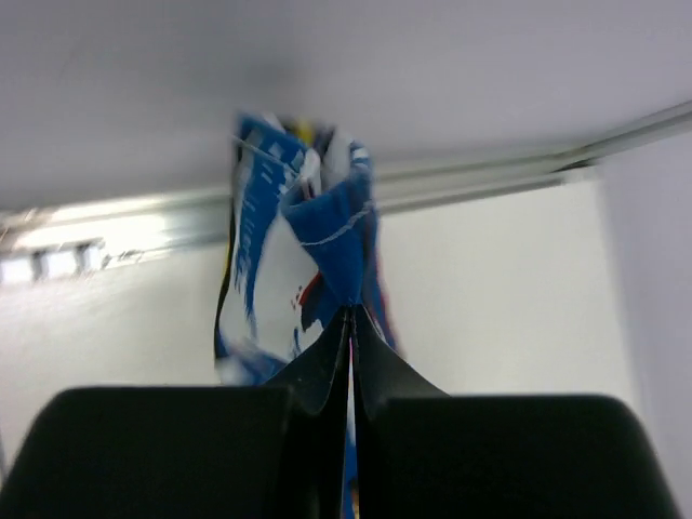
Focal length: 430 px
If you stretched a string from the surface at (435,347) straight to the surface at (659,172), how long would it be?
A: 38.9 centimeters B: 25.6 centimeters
A
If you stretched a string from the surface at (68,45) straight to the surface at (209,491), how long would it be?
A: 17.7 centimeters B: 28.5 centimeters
A
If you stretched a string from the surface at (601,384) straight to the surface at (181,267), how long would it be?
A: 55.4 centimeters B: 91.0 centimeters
A
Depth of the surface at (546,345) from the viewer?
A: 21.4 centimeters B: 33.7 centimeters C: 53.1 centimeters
C
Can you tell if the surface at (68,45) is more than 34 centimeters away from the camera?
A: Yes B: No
B
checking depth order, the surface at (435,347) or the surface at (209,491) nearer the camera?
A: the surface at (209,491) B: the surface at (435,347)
A
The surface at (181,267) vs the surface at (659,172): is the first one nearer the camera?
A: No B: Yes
B
